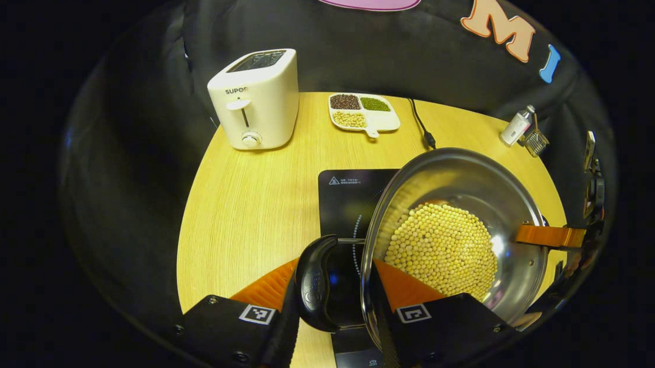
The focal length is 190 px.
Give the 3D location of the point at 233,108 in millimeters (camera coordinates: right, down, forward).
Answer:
(-140, -125, 230)

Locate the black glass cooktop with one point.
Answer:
[348, 195]

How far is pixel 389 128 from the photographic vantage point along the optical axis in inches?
14.44

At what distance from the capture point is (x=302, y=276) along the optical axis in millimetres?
105

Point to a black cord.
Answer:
[421,124]

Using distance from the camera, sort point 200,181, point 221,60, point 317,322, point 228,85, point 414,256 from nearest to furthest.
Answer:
point 317,322 → point 414,256 → point 228,85 → point 200,181 → point 221,60

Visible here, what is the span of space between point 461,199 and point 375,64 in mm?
436

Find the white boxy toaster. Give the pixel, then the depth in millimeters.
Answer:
(257,101), 236 millimeters

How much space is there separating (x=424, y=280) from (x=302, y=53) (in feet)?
1.87

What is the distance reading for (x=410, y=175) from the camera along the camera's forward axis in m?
0.15

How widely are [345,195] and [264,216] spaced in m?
0.12

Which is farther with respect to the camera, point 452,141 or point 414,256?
point 452,141

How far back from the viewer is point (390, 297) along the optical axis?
3.10 inches

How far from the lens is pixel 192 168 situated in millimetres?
477

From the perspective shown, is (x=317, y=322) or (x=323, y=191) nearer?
(x=317, y=322)

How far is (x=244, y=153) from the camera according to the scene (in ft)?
1.07

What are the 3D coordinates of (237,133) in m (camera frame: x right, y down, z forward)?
(-0.157, -0.098, 0.289)

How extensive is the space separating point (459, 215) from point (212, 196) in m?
0.37

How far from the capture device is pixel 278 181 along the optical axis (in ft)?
0.96

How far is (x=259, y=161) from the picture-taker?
316 millimetres
